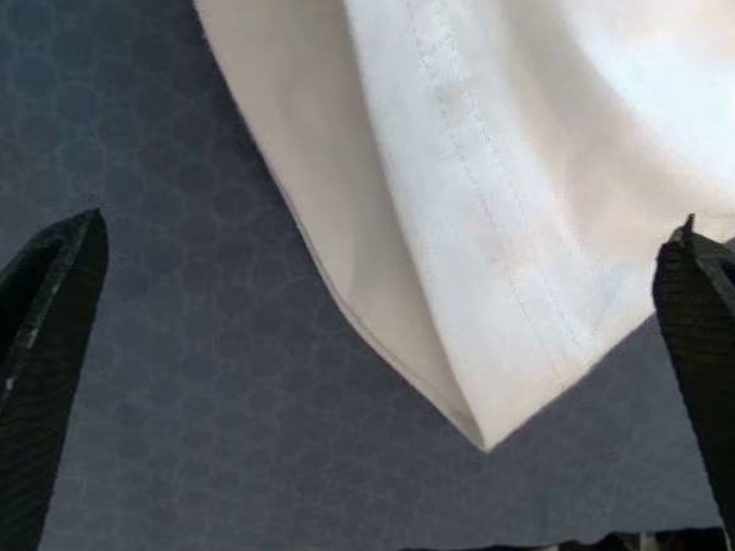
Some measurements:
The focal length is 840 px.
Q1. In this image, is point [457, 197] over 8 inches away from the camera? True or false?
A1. False

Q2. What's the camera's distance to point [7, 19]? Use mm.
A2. 131 millimeters

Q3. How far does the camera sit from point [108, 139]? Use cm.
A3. 14.4 centimeters

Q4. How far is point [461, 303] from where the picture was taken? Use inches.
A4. 6.1 inches

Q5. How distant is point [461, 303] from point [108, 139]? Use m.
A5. 0.070 meters

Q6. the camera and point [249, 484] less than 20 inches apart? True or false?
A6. True

